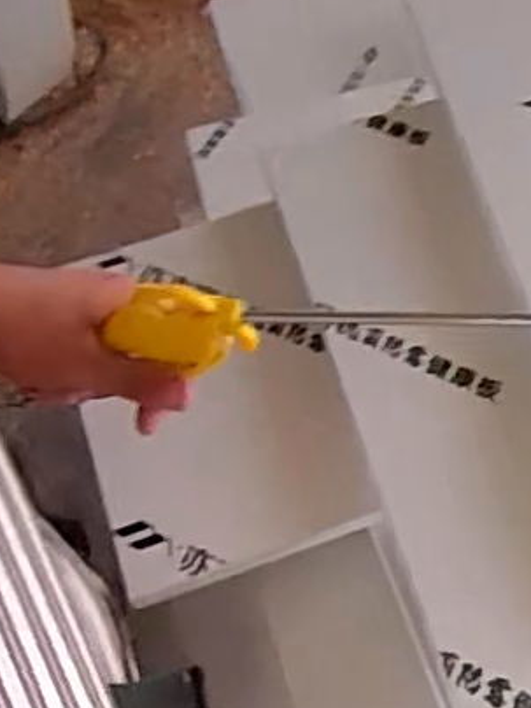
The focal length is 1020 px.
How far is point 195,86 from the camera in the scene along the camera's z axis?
202.0cm

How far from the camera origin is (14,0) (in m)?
1.73

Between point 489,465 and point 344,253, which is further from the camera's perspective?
point 344,253

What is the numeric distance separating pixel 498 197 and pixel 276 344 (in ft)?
0.63

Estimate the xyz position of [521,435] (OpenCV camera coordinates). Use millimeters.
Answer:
(155, 49, 606)

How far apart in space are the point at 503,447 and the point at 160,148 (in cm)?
138.6

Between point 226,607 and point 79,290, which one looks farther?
point 226,607

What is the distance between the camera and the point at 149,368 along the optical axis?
0.51 m

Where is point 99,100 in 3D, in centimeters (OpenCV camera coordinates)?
(-31.3, -48.1, 195.3)

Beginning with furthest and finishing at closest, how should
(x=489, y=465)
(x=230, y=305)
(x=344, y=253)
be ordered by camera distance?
(x=344, y=253)
(x=489, y=465)
(x=230, y=305)

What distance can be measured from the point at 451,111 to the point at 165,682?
1.453ft

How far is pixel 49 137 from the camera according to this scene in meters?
1.90

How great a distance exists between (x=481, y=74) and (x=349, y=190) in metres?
0.14

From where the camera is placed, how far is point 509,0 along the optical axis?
0.77 metres

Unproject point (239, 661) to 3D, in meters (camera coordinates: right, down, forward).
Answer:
(-0.018, 0.227, 0.764)

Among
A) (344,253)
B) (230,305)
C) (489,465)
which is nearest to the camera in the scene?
(230,305)

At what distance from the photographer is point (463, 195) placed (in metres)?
0.71

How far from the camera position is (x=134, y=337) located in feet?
1.64

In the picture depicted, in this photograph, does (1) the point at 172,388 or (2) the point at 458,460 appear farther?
(2) the point at 458,460

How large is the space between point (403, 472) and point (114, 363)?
8.50 inches

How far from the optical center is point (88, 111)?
1.93 metres

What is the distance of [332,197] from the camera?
29.39 inches
